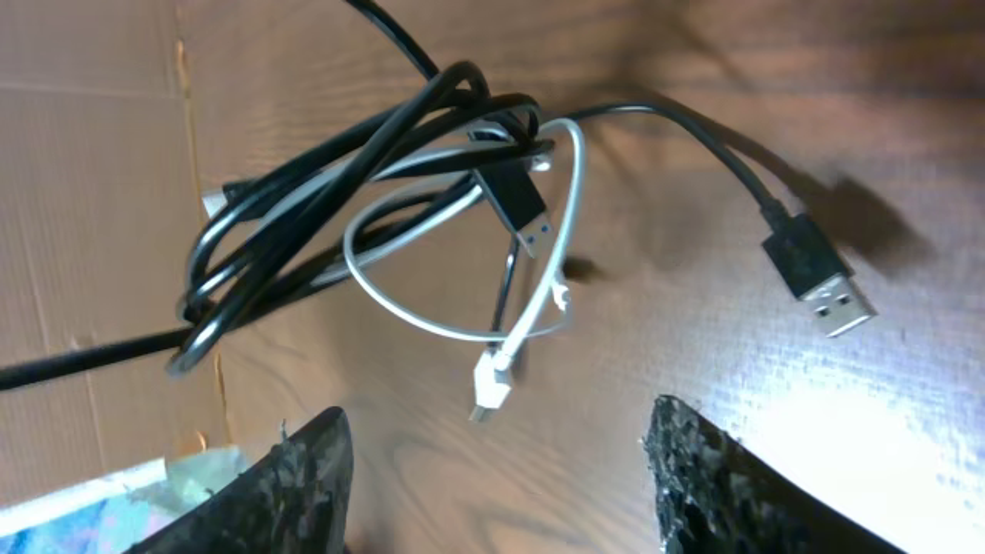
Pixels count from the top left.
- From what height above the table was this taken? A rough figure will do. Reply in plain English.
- The camera is at 0.18 m.
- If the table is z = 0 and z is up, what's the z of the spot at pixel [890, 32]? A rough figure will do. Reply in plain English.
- It's 0.00 m up.
